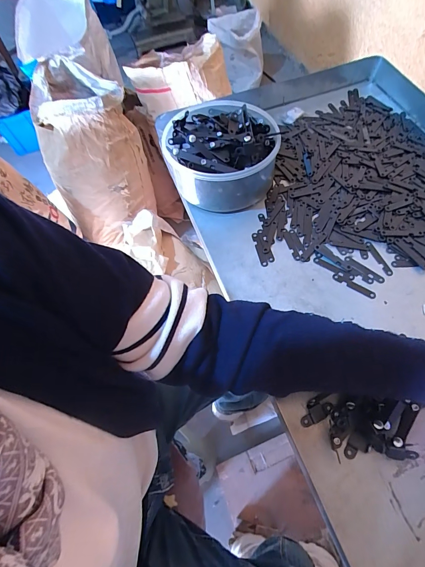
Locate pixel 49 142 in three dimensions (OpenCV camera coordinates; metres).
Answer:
(-0.509, -0.450, 1.055)

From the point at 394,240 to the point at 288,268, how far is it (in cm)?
13.7

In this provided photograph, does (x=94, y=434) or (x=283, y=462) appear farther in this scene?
(x=283, y=462)

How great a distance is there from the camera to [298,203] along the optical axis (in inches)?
16.37

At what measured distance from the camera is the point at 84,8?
1.283 meters

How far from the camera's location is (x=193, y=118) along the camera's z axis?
1.324 ft

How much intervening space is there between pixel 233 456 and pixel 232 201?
895 millimetres

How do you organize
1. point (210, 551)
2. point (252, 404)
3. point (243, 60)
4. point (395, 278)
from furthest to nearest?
point (243, 60)
point (252, 404)
point (210, 551)
point (395, 278)

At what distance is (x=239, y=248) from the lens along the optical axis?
39.4cm

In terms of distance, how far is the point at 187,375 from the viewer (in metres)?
0.282

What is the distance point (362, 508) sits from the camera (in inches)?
9.76

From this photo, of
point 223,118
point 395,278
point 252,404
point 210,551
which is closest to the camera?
point 395,278

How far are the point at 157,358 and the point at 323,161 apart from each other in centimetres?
37.2

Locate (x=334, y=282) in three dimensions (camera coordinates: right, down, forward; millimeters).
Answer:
(146, -2, 354)

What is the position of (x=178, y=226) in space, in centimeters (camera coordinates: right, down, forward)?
(-15.4, -28.2, 155.7)

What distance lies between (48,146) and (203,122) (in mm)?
876

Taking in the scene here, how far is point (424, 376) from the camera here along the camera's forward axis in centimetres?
21.5

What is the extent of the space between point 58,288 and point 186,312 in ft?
0.318

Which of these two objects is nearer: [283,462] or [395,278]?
[395,278]

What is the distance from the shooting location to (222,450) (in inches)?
40.17

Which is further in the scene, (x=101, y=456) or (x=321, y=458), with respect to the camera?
(x=321, y=458)

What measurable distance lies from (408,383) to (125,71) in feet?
4.445

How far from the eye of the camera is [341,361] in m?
0.243
